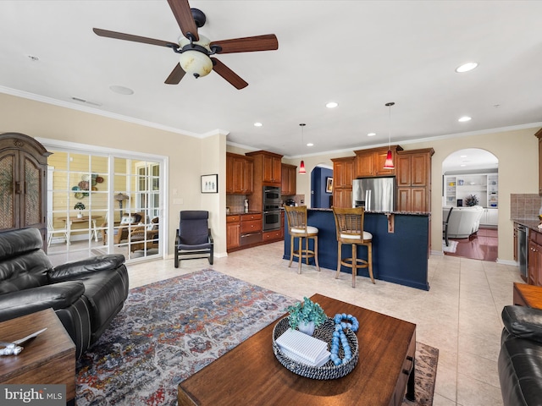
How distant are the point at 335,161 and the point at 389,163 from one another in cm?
268

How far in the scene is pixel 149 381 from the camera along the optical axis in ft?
5.17

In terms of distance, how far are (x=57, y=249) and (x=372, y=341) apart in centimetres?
458

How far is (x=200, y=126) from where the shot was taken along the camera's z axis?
4.63 meters

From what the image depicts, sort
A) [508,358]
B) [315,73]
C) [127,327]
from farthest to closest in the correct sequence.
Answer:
[315,73], [127,327], [508,358]

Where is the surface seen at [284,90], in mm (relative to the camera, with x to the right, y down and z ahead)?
(174, -1488, 3082)

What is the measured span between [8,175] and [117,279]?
2032 mm

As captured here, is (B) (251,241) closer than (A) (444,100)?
No

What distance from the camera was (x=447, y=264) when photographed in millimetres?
4406

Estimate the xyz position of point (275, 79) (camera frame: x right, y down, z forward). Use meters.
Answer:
(0.06, -1.48, 2.76)

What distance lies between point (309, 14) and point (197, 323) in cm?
289

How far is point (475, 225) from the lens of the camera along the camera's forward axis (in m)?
7.38

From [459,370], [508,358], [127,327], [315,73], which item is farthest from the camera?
[315,73]

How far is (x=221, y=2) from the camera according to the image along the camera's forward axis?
1692 millimetres

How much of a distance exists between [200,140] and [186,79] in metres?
2.57

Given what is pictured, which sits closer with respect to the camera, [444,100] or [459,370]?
[459,370]

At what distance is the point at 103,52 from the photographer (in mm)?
2295

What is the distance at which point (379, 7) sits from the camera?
5.64ft

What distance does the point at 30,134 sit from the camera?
127 inches

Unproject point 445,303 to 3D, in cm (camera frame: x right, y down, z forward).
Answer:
(210, 121, 280)

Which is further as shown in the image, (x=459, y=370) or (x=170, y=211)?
(x=170, y=211)

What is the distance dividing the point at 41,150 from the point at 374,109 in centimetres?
470

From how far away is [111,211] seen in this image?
163 inches
